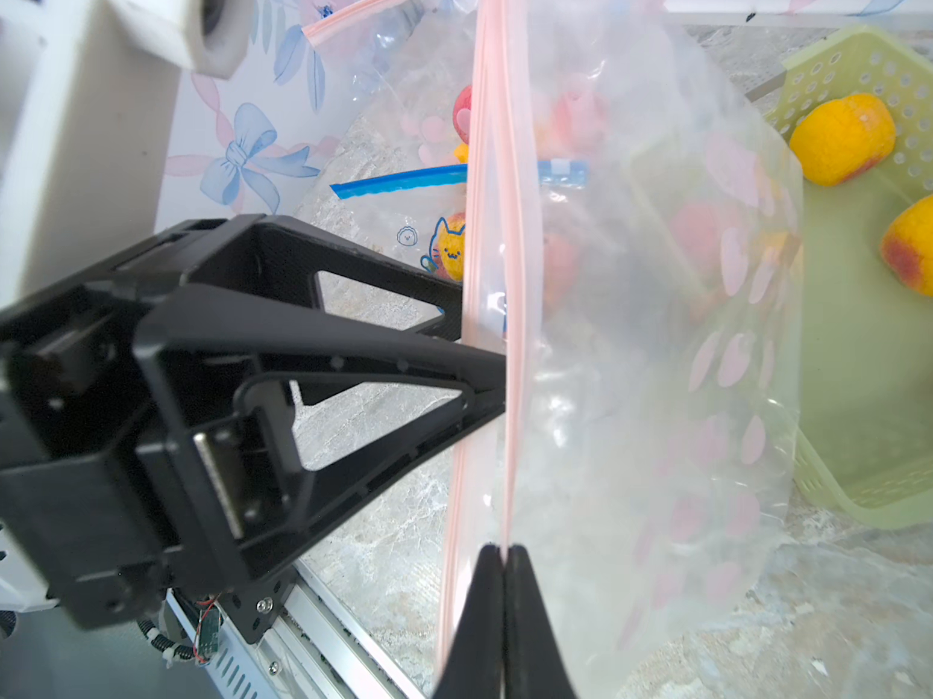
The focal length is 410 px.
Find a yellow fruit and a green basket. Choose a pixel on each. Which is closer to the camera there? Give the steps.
Yellow fruit: pixel (844, 138), depth ≈ 32.9 cm
Green basket: pixel (909, 424), depth ≈ 29.5 cm
Comparison: 29.5 < 32.9
Answer: green basket
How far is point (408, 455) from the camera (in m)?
0.116
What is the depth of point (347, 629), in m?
0.374
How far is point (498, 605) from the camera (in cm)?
7.4
